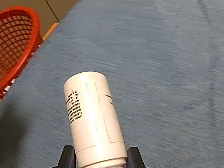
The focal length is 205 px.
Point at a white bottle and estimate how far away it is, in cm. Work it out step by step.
Location: (93, 122)
Opposite edges: (77, 158), (125, 147)
Size in the image = √((125 - 77)² + (158 - 147)²) = 49 px
Actual size ≈ 2.4 cm
Distance = focal length × actual size / size in the image = 205 × 2.4 / 49 = 10.0 cm
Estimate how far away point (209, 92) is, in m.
0.18
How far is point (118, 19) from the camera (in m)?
0.25
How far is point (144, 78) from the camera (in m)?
0.20
